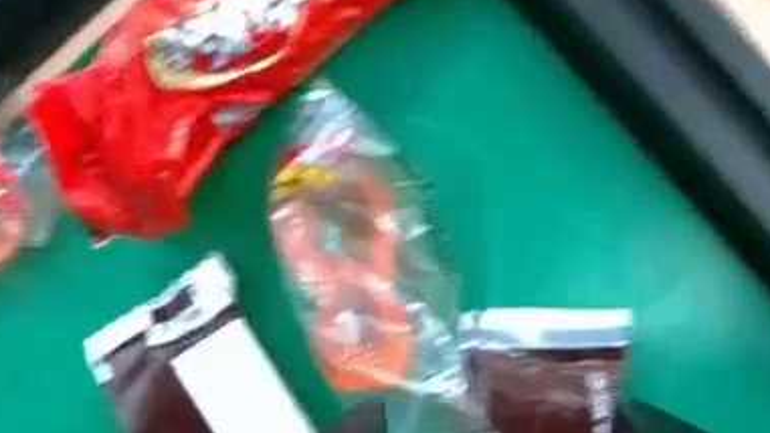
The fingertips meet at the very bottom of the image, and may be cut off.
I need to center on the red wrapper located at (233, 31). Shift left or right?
left

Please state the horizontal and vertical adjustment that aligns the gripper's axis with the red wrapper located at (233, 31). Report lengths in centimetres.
4.8 cm left, 6.2 cm up

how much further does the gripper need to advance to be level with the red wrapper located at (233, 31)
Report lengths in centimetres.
around 2.8 cm

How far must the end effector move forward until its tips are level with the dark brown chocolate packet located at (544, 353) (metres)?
around 0.020 m

